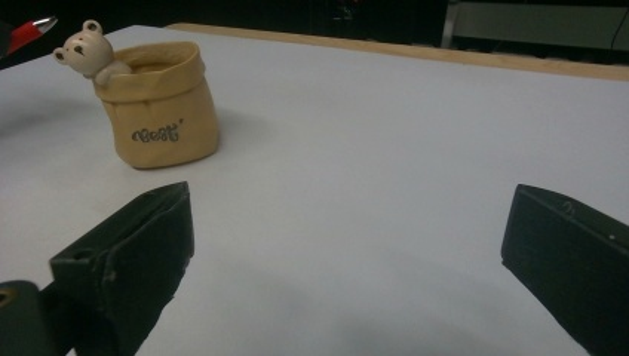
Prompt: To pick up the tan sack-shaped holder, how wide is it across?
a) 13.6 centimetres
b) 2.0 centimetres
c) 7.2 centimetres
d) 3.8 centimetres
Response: c) 7.2 centimetres

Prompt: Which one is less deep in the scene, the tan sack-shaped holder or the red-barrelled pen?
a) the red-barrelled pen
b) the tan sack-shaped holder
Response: b) the tan sack-shaped holder

